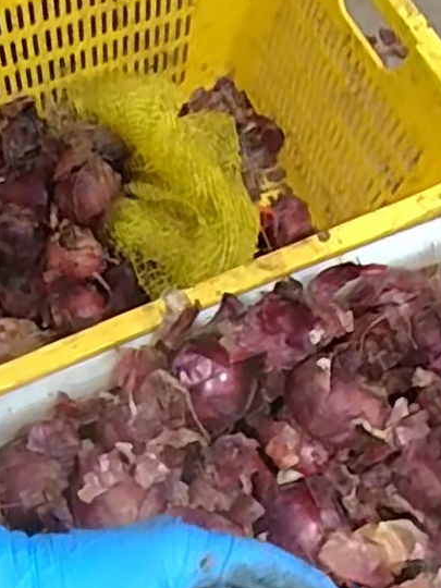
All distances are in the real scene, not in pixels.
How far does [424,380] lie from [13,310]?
47.3 centimetres

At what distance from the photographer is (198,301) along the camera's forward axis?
1.958 ft

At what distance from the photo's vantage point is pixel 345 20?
32.73 inches

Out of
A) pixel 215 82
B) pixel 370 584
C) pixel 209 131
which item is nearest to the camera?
pixel 370 584

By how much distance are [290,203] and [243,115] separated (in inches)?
6.05

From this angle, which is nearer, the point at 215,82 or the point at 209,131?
the point at 209,131

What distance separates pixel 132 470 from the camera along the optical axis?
1.752 feet

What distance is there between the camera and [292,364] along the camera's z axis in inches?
22.11

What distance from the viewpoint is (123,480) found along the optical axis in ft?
1.741

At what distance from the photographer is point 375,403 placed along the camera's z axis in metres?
0.524

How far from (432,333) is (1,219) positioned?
49.3cm

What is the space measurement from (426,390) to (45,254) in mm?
462

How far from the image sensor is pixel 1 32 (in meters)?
0.798

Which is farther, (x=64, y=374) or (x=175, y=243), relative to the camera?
(x=175, y=243)

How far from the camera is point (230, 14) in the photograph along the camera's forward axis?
0.971 m

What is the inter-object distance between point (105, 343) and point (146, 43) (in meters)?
0.474

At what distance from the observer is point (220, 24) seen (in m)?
0.976

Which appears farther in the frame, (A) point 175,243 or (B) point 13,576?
(A) point 175,243

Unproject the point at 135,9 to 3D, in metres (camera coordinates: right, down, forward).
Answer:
(-0.096, -0.309, 0.881)

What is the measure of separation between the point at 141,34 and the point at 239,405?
530 millimetres

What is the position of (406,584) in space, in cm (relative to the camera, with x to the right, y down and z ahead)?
(12.4, 19.4, 49.7)

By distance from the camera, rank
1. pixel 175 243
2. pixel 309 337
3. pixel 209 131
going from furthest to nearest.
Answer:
pixel 209 131 → pixel 175 243 → pixel 309 337

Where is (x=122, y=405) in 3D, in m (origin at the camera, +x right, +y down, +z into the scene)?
(-0.074, 0.084, 0.562)
